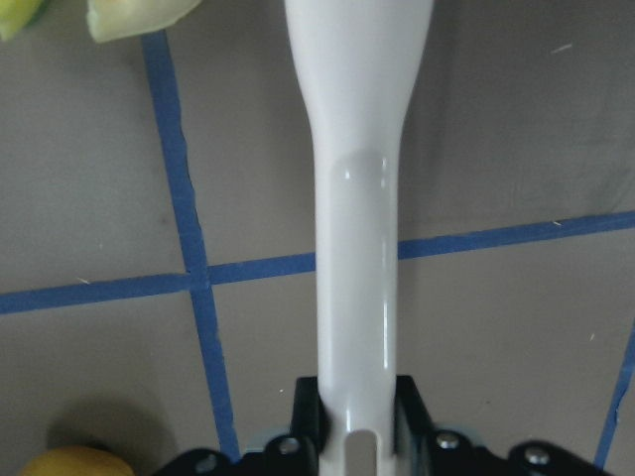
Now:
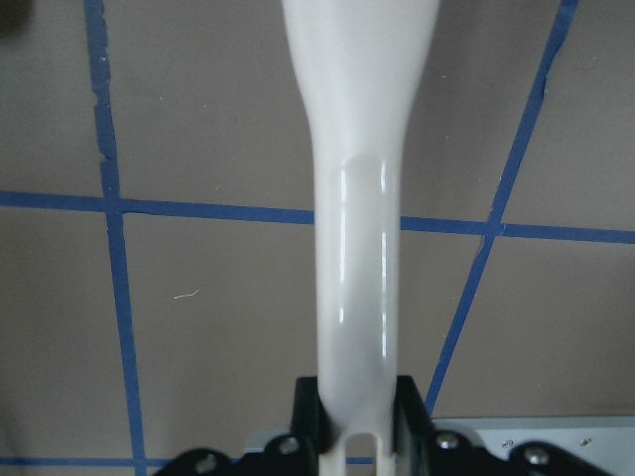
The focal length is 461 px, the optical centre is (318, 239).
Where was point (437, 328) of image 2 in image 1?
out of view
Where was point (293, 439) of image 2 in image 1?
on the gripper
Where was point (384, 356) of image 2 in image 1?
moved
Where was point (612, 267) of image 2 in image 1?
out of view
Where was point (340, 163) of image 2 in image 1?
moved
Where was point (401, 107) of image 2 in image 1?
moved
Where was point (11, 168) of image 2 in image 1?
out of view
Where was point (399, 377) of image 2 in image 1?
on the gripper
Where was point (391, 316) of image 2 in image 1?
moved
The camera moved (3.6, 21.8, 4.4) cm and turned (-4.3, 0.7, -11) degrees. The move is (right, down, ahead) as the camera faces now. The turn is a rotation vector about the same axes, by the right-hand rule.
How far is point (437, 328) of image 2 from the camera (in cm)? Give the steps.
Match in image 1: out of view, so can't triangulate
Estimated depth ≈ 35.5 cm
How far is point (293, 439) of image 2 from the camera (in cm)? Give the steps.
Match in image 1: it moves with the camera, so can't triangulate
Estimated depth ≈ 11.5 cm
